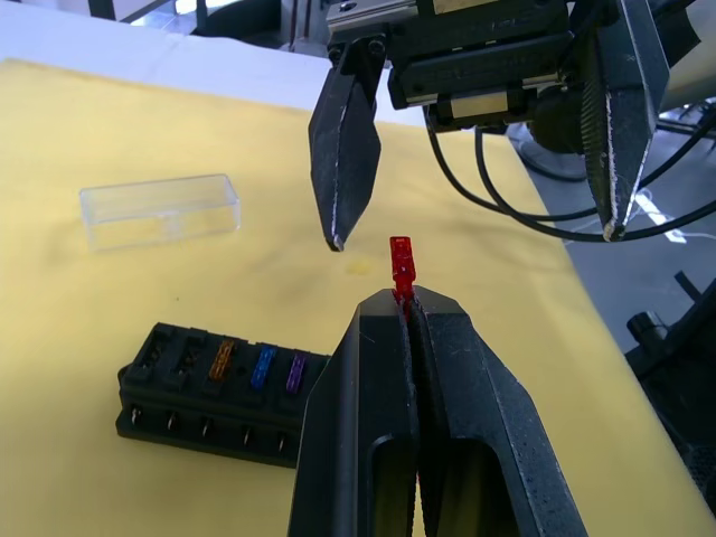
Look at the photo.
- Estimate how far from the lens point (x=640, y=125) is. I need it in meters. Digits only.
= 0.098
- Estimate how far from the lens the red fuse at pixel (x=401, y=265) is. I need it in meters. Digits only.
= 0.100
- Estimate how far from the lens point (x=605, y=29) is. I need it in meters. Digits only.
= 0.113
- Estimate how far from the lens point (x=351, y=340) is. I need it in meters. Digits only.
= 0.073
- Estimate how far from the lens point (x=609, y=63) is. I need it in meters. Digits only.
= 0.108
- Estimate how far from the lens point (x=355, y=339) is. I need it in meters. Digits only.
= 0.072
